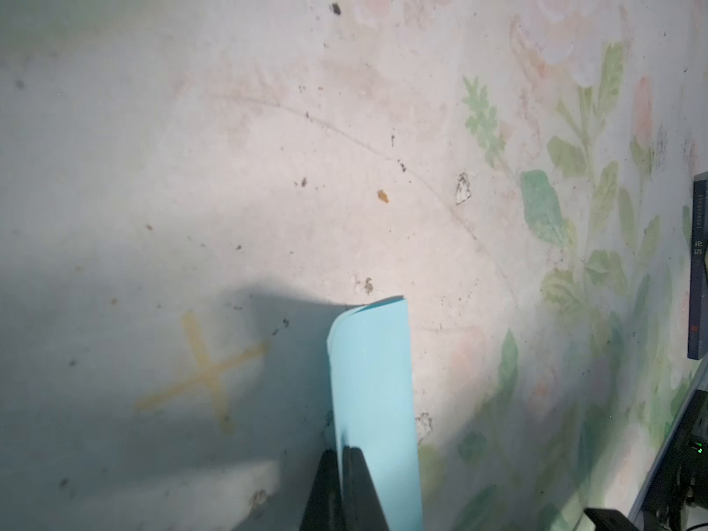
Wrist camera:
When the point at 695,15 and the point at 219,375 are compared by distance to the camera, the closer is the point at 219,375.
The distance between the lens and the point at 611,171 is 0.21 metres.
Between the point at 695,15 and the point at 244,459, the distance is 0.48 metres.
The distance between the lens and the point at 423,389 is 0.12 metres.
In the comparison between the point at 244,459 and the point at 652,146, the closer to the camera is the point at 244,459.
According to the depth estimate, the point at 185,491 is 0.07 metres from the camera.
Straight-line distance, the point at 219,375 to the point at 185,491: 0.03 metres.
